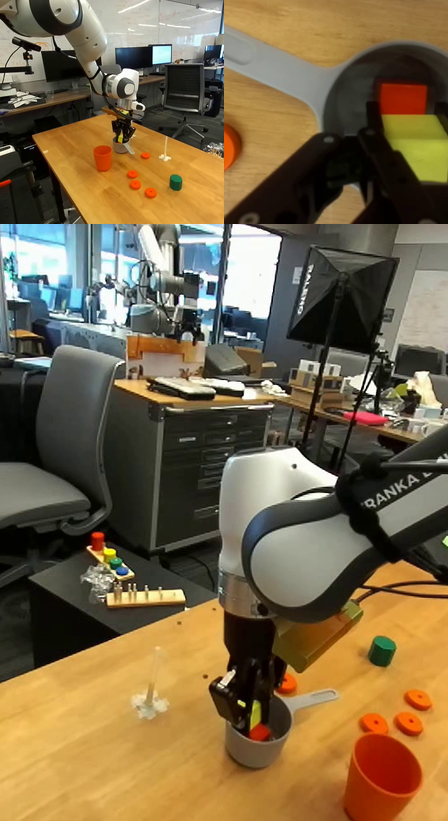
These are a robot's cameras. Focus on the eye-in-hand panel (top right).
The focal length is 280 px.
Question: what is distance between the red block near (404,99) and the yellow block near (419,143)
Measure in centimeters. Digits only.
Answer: 3.6

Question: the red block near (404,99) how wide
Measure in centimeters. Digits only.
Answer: 1.9

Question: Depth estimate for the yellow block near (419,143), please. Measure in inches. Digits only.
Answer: 5.5

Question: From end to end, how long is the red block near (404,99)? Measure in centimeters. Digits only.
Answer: 2.9

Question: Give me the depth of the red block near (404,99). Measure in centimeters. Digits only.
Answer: 16.9

